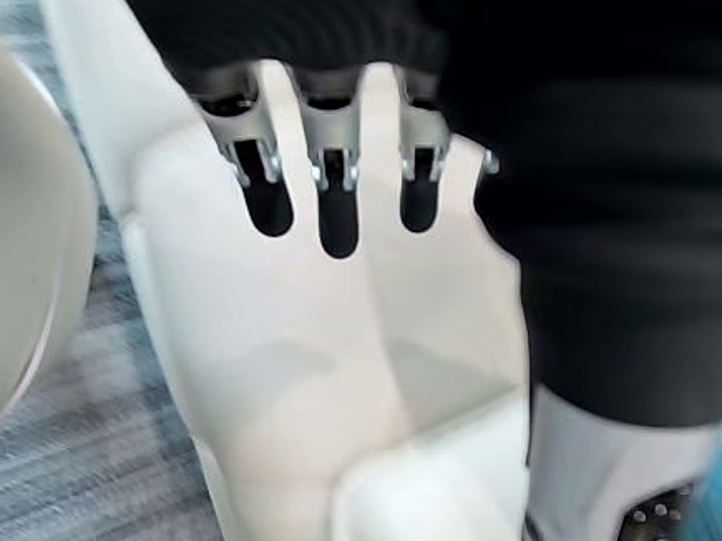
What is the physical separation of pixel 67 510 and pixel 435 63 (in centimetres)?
63.6

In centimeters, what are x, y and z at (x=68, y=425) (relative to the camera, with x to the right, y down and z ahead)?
(-31.8, 17.0, 55.5)

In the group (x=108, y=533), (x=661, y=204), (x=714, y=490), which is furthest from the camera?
(x=108, y=533)

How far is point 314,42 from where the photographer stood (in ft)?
0.24

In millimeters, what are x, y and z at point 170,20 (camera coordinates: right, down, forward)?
(-26, -34, 76)

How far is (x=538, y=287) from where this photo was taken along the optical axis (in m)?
0.07

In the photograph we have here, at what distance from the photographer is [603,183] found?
0.05 metres

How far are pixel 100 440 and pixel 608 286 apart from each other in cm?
62.8

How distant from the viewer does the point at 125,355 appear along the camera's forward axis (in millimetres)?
595

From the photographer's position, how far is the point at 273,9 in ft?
0.23

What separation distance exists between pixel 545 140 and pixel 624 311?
0.85 inches

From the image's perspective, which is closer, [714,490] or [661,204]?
[661,204]

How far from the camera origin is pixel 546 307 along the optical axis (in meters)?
0.07

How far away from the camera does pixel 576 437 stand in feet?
0.22

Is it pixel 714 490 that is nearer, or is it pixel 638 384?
pixel 638 384

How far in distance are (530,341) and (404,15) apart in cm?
4.5

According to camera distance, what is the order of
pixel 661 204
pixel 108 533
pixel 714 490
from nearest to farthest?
1. pixel 661 204
2. pixel 714 490
3. pixel 108 533

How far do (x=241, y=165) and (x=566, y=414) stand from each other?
113mm

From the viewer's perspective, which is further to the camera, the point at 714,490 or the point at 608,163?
the point at 714,490

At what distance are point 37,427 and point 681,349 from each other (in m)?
0.64

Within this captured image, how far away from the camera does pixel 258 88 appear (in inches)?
4.64

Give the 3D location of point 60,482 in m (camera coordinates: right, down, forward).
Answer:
(-0.322, 0.228, 0.540)

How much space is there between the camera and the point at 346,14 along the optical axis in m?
0.07
